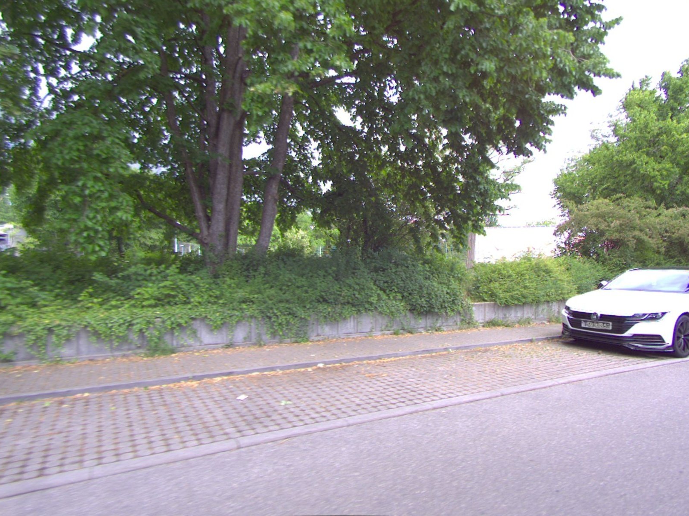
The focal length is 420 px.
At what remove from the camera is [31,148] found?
10.0 m

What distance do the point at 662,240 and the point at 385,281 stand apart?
11.5 meters

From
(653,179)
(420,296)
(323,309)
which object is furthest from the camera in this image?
(653,179)

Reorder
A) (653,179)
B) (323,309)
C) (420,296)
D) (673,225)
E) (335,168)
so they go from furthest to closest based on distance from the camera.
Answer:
(653,179)
(673,225)
(335,168)
(420,296)
(323,309)

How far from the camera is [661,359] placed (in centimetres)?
638

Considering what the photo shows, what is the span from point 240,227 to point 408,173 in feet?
16.3

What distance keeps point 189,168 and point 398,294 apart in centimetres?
534

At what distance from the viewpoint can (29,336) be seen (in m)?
5.50

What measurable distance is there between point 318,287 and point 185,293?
2.30 m

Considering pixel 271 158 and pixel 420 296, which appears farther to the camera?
pixel 271 158

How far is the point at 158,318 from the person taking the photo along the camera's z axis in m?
6.32

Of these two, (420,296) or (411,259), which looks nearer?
(420,296)

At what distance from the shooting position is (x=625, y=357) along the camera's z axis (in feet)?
21.1

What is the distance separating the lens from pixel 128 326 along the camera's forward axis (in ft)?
20.0

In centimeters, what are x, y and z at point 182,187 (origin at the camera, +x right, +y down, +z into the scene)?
(-446, -187, 1167)

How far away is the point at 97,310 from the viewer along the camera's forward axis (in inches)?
239

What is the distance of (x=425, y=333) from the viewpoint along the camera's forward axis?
8088mm

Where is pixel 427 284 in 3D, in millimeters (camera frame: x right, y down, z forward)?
(1715, 526, 8779)

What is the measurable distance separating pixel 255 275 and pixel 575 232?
38.1 ft

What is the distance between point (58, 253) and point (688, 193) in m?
23.9

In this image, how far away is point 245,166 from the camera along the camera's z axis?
1202 cm

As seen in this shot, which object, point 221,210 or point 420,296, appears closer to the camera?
point 420,296

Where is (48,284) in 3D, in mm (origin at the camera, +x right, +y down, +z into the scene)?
(-4985, 437, 7151)
